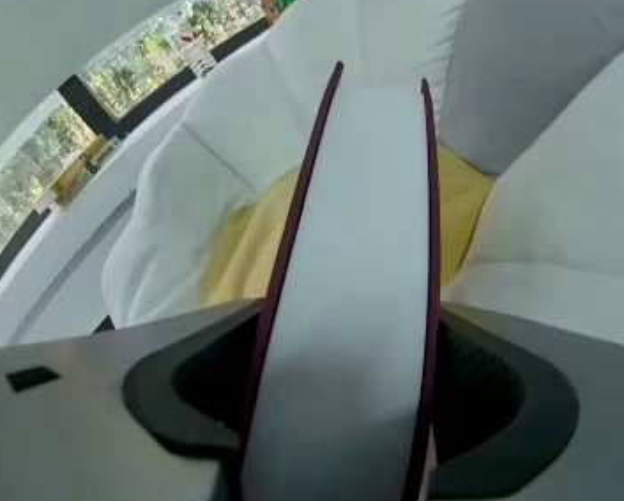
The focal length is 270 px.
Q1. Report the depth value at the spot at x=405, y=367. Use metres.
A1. 0.083 meters.

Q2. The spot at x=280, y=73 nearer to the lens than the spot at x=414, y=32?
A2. No.

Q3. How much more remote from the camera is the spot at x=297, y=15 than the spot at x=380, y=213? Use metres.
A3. 0.317 meters.

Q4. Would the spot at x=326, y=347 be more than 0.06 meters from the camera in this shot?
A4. Yes.

